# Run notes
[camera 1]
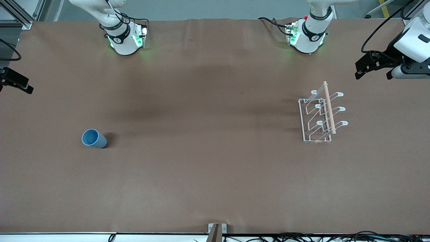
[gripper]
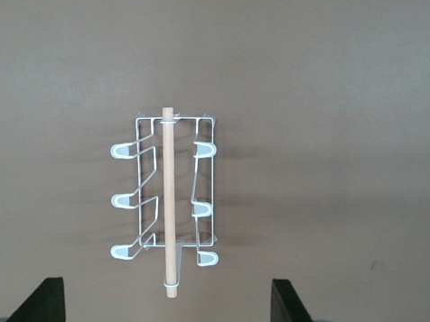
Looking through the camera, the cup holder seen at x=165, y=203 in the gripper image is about 44 cm away.
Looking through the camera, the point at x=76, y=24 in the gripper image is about 57 cm away.
